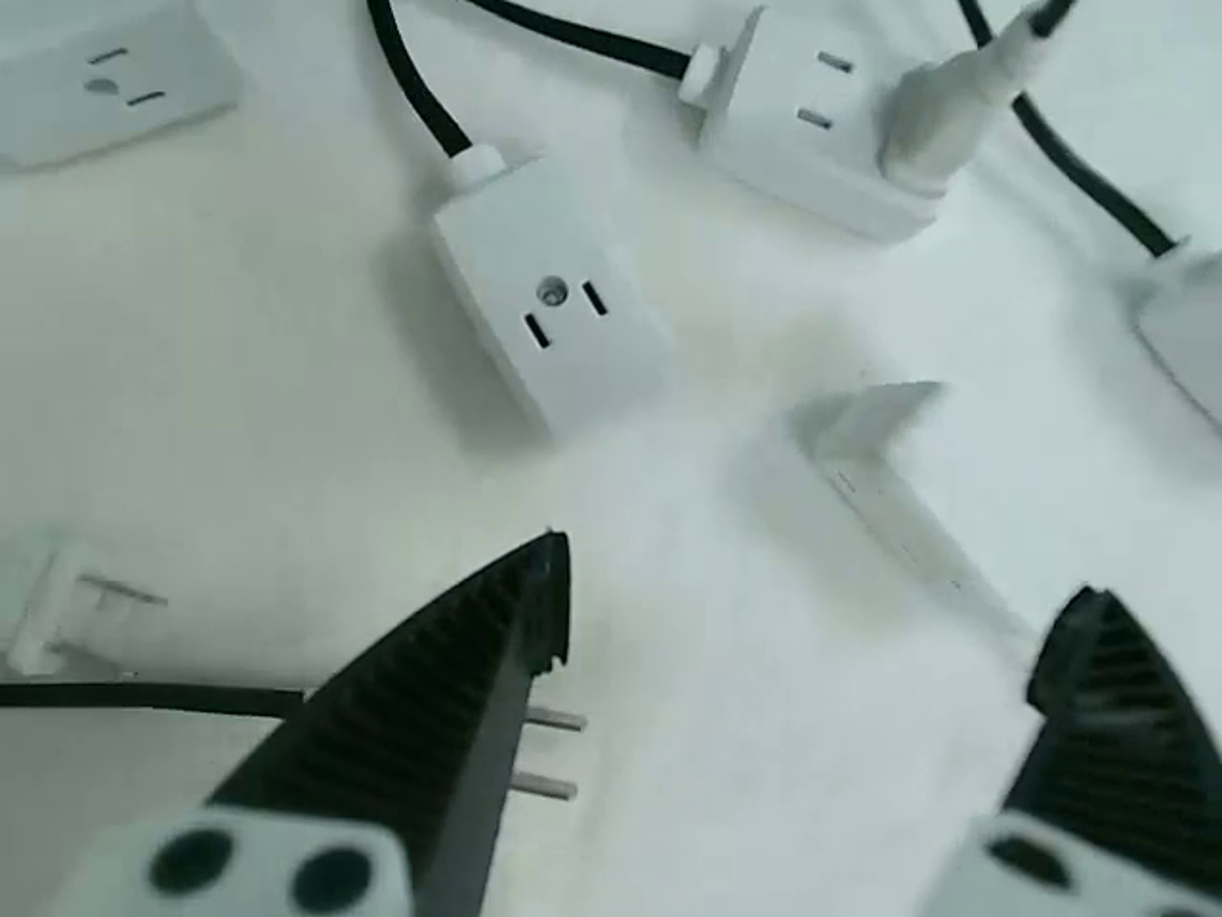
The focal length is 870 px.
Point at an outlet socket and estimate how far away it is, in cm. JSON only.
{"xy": [552, 316], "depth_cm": 15.8}
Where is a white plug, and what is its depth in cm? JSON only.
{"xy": [946, 96], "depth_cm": 15.4}
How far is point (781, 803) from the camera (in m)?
0.171
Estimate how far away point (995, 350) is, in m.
0.178
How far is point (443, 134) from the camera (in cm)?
16.9
